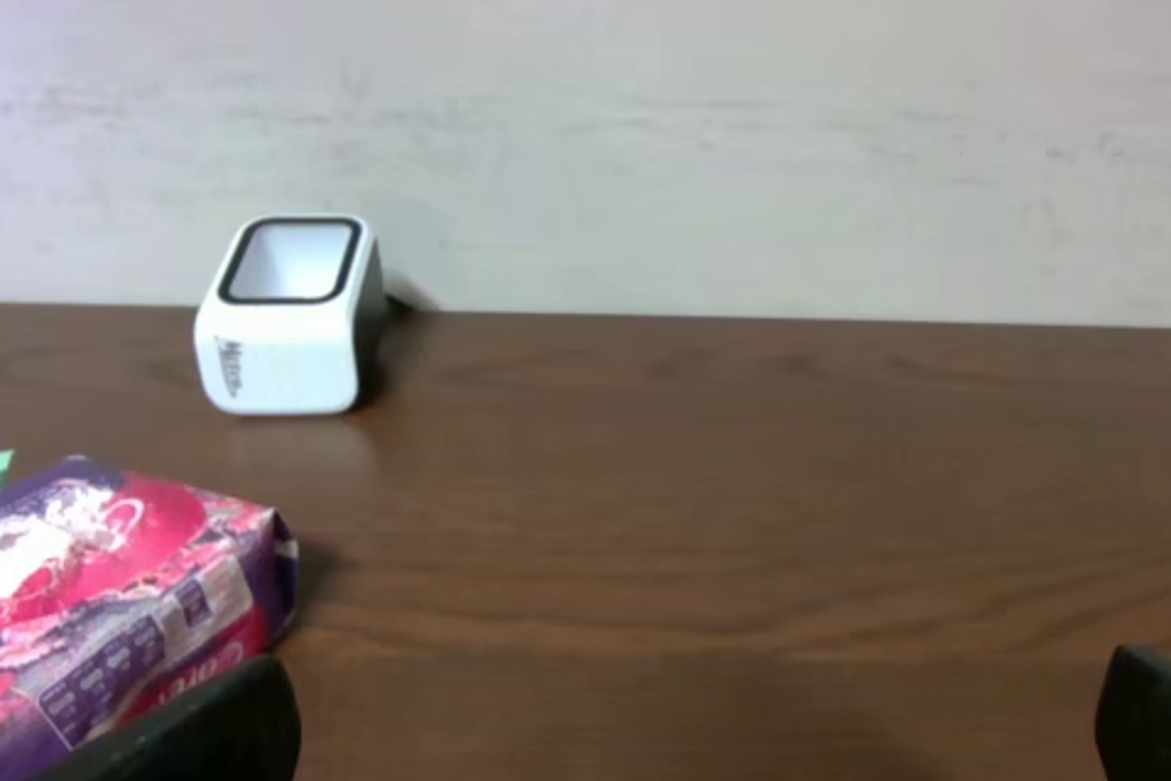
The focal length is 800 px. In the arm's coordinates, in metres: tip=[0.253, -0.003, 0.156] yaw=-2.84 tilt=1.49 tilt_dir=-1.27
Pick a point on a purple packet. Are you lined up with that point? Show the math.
Purple packet: pixel (82, 615)
Where the gripper would land, going straight down: below the picture
Offset right in the picture ≈ -0.194 m
Offset up in the picture ≈ 0.124 m
Picture right, in the arm's axes = (cos(yaw), sin(yaw)) = (cos(-2.84), sin(-2.84)) = (-0.955, -0.297)
Picture up, in the arm's axes = (-sin(yaw), cos(yaw)) = (0.297, -0.955)
Move = offset right × picture right + offset up × picture up = -0.194 × (-0.955, -0.297) + 0.124 × (0.297, -0.955) = (0.222, -0.061) m
Target = tip + move = (0.253, -0.003) + (0.222, -0.061) = (0.475, -0.064) m
Length of the move = √(0.222² + (-0.061)²) = 0.230 m
Lined up (within 0.02 m)? 0.230 ≥ 0.02, so no
